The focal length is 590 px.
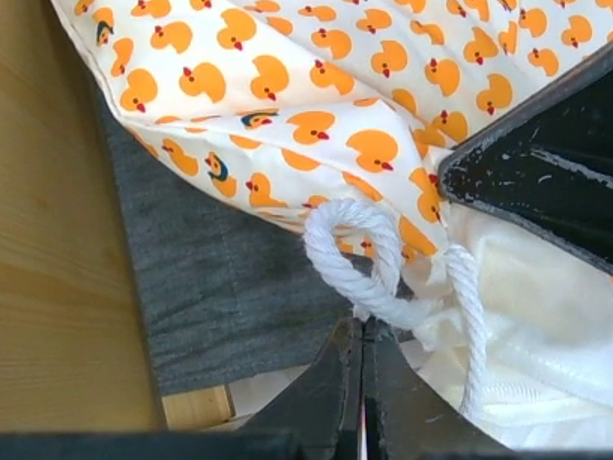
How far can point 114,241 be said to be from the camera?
317 mm

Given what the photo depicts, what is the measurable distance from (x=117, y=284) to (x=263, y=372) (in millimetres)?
85

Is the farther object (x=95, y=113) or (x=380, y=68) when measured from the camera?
(x=95, y=113)

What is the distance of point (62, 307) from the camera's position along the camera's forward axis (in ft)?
0.781

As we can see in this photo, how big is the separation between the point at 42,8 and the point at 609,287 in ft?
0.970

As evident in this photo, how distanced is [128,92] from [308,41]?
72 millimetres

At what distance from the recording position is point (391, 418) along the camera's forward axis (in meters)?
0.081

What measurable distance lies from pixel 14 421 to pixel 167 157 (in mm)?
99

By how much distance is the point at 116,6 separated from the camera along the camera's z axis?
24.5 cm

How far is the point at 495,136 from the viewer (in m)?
0.155

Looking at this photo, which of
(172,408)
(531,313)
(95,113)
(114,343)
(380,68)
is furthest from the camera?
(95,113)

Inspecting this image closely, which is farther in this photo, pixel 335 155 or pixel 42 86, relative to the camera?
pixel 42 86

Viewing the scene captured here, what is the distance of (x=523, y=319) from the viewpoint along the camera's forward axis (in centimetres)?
16.0

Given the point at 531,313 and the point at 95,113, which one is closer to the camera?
the point at 531,313

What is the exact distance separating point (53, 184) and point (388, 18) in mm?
161

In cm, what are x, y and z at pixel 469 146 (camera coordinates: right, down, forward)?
(4.6, -2.3, 16.3)

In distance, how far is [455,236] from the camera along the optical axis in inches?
6.61

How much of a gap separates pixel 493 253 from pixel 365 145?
0.048 meters

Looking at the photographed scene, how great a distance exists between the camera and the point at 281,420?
0.083m

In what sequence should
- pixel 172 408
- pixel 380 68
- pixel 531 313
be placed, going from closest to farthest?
pixel 531 313, pixel 380 68, pixel 172 408

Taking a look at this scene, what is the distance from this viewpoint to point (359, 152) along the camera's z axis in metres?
0.170

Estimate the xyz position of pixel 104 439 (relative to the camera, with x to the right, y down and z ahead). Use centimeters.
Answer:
(-1.2, 1.2, 3.5)

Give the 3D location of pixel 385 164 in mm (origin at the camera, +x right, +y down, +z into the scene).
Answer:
(23, -19, 168)
